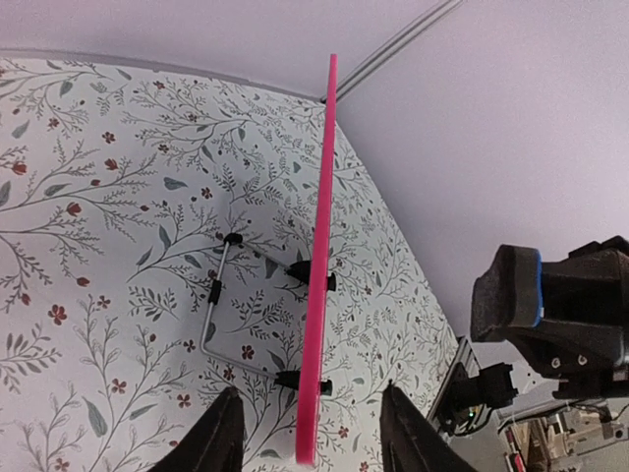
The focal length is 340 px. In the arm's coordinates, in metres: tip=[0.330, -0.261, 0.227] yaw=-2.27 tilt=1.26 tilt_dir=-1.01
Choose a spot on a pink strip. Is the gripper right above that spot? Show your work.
Pink strip: at (317, 290)
Spot straight below the gripper: (292, 404)
Gap right in the image ≈ 0.009 m
Gap up in the image ≈ 0.047 m
Image right, in the arm's axes = (cos(yaw), sin(yaw)) = (cos(-2.27), sin(-2.27)) = (-0.644, -0.765)
Image up, in the arm's axes = (-sin(yaw), cos(yaw)) = (0.765, -0.644)
Move = gap right · image right + gap up · image up = 0.009 · (-0.644, -0.765) + 0.047 · (0.765, -0.644) = (0.030, -0.037) m
New position = tip + move = (0.330, -0.261) + (0.030, -0.037) = (0.360, -0.298) m
Distance to move = √(0.030² + (-0.037)²) = 0.048 m
Lined up (within 0.02 m)? 0.048 ≥ 0.02, so no
